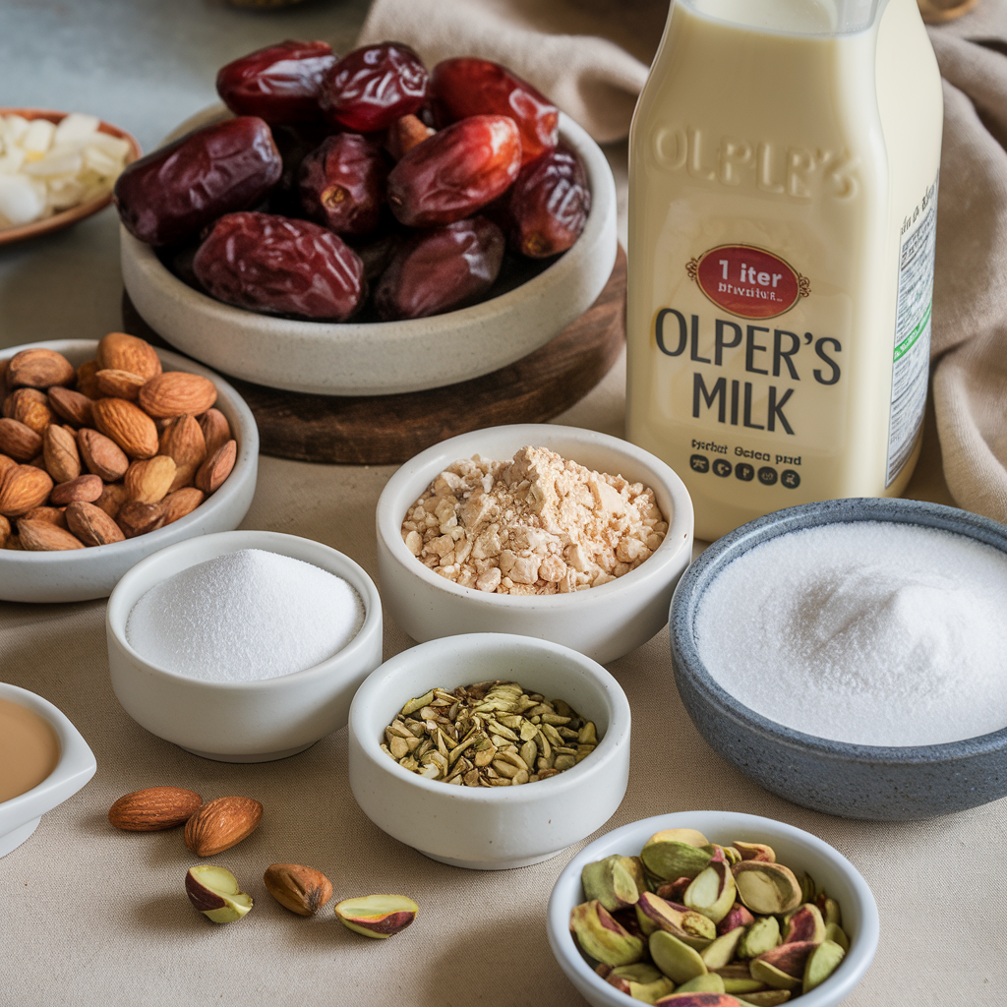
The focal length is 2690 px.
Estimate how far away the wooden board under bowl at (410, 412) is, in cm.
83.9
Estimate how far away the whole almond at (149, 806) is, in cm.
70.2
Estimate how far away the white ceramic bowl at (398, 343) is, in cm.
81.8
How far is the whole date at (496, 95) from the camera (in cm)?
84.2
